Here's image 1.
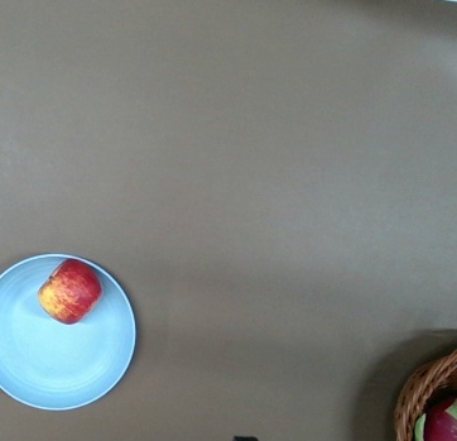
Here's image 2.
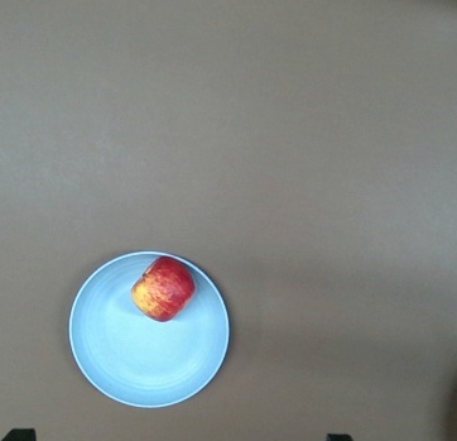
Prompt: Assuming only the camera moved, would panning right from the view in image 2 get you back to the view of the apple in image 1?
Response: Yes

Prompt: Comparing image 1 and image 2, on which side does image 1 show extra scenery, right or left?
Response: Right

